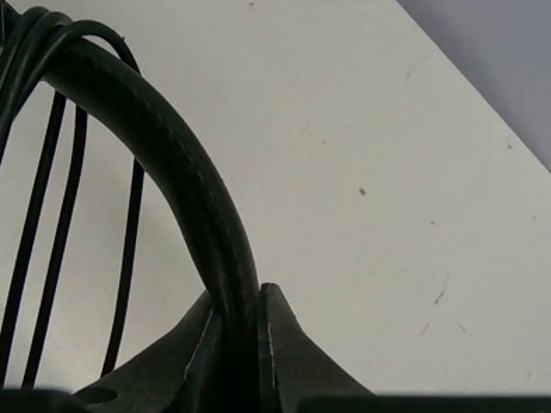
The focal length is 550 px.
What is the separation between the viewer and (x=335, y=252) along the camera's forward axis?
0.45 meters

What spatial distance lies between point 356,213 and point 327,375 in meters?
0.39

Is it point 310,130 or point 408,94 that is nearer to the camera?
point 310,130

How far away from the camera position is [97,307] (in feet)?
1.18

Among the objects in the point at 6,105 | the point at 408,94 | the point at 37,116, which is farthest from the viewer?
the point at 408,94

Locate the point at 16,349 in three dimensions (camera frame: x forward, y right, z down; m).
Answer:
(0.329, -0.159, 0.088)

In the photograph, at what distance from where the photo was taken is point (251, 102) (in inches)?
18.84

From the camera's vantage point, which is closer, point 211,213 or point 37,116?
point 211,213

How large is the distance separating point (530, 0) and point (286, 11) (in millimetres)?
233

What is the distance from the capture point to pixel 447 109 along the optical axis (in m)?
0.57

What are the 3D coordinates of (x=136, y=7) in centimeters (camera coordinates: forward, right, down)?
(47.4, -11.9, -16.9)

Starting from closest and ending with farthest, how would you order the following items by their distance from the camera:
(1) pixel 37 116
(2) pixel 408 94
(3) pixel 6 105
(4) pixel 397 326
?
(3) pixel 6 105
(1) pixel 37 116
(4) pixel 397 326
(2) pixel 408 94

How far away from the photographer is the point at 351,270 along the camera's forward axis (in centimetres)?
44.6

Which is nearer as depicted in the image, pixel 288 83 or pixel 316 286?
pixel 316 286

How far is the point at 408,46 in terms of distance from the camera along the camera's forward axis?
0.59 metres

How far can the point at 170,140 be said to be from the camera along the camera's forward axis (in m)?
0.12

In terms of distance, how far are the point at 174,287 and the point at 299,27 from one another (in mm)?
293

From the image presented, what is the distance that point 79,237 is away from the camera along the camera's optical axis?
373mm

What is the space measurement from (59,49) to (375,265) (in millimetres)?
370

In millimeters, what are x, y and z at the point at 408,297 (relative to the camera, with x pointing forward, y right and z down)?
(457, 111, 76)

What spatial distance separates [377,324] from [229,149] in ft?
0.61

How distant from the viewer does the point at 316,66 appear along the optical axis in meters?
0.53

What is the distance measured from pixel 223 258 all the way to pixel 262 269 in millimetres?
303
